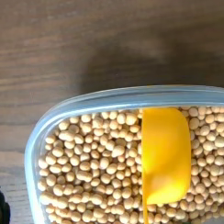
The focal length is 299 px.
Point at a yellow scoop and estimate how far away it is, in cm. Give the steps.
Position in the image: (165, 153)
Edge pixels: (142, 183), (190, 182)
Span in pixels = sqrt((190 - 142)**2 + (183 - 182)**2) = 48 px
Real span ~ 3.2 cm
Distance = focal length * real span / span in pixels = 299 * 3.2 / 48 = 19.9 cm
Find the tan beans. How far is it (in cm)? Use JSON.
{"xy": [101, 168], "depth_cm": 20.1}
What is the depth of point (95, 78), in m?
0.255
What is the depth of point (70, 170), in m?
0.198
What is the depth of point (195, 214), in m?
0.219
